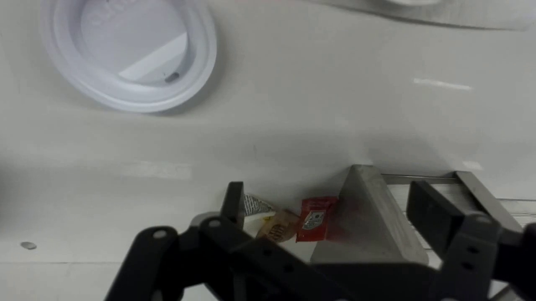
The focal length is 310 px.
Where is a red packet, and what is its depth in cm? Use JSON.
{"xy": [317, 206], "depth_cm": 32.0}
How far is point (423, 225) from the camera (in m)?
0.143
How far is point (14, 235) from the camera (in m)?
0.307
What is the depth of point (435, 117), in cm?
26.9
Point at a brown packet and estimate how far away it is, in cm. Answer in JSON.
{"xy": [278, 230], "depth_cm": 34.0}
